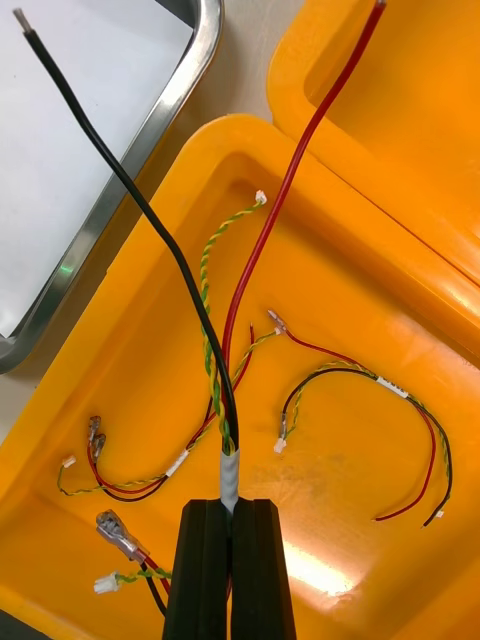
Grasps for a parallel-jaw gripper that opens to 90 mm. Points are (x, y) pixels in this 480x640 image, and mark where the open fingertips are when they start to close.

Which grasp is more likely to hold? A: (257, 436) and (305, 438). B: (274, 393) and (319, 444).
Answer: A

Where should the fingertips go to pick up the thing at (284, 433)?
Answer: [[246, 422], [318, 442]]

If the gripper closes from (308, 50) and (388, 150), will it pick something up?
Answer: No

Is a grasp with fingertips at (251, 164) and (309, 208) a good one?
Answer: Yes

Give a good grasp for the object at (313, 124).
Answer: [[270, 137], [326, 166]]

